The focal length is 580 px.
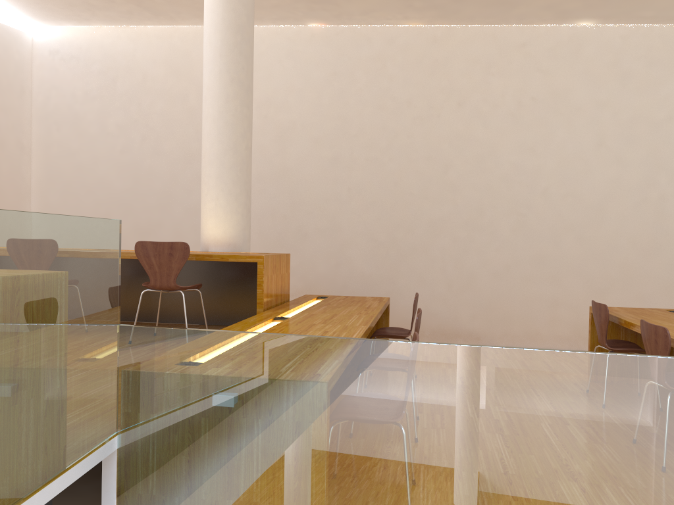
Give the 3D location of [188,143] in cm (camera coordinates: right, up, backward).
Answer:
(-171, 126, -673)

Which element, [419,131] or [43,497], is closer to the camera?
[43,497]

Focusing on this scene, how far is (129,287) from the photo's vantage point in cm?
493

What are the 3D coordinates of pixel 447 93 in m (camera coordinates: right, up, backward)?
(1.18, 1.71, -6.27)

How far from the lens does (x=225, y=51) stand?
484 cm

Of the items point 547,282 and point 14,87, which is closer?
point 547,282

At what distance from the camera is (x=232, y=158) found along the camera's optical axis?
487 cm

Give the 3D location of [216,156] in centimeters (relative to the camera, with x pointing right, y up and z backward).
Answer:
(-100, 80, -486)

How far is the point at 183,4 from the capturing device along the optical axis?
241 inches

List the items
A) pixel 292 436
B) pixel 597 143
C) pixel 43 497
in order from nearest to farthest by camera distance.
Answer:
pixel 43 497, pixel 292 436, pixel 597 143

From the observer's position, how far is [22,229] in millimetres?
1524

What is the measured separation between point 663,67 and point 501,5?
180cm

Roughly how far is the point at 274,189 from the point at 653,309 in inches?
155

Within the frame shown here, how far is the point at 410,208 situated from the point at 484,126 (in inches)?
45.8

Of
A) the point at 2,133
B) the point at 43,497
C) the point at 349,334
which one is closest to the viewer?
the point at 43,497

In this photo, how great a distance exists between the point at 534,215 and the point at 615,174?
35.5 inches

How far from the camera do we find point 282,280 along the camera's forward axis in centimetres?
449

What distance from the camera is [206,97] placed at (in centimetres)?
491

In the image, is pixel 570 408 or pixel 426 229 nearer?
pixel 570 408

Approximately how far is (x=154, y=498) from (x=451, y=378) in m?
1.13

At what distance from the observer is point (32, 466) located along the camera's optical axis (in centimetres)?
159

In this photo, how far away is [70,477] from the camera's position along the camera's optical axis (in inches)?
69.9

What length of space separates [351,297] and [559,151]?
2826mm
